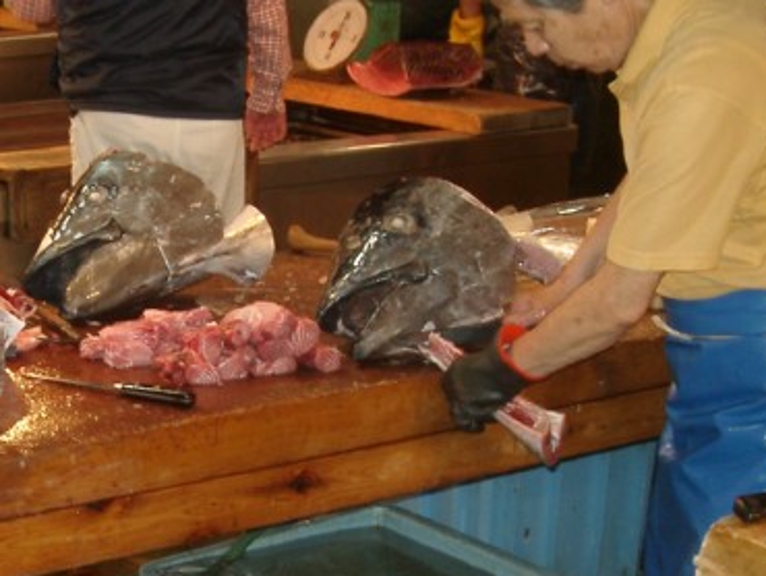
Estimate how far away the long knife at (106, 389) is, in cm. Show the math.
Edges: (19, 373), (195, 400)
True size across the line of sight ≈ 32.5 cm
Size in the image = sqrt((195 - 19)^2 + (400 - 373)^2) = 178 px
Focal length ≈ 1730 px
Depth = focal length * true size / size in the image = 1730 * 32.5 / 178 = 315.9 cm
